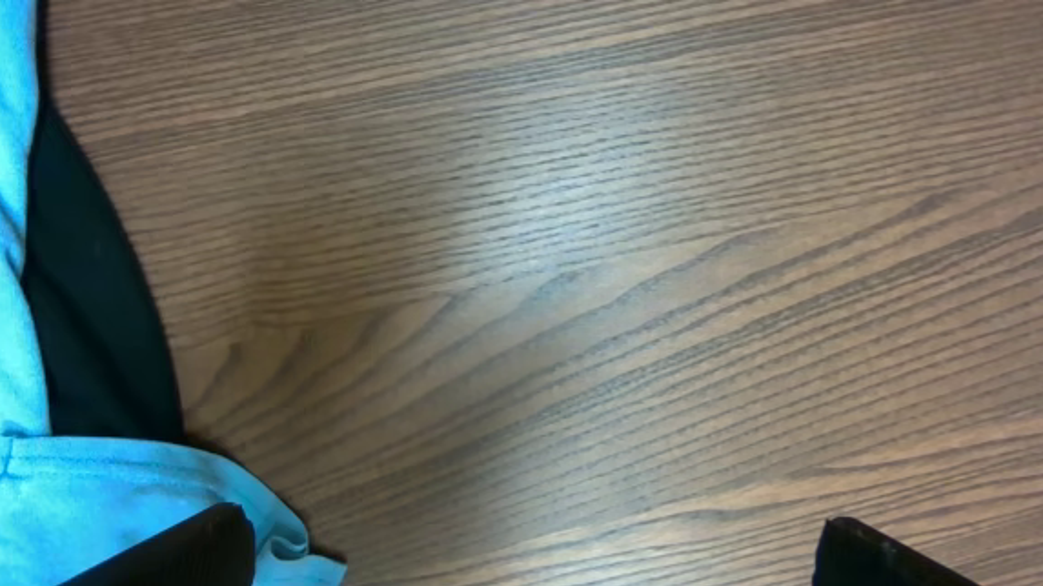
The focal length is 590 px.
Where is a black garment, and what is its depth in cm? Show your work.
Pixel: (113, 399)
Edge pixels: (52, 105), (120, 436)
Apparent size = sqrt((120 - 52)**2 + (436 - 105)**2) = 338 px
True size ~ 13.2 cm
Distance from the camera = focal length * true size / apparent size = 590 * 13.2 / 338 = 23.0 cm
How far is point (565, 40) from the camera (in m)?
0.250
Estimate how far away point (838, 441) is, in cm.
28.9
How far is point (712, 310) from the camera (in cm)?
27.3
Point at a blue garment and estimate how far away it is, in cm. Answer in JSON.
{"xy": [60, 497], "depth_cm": 22.0}
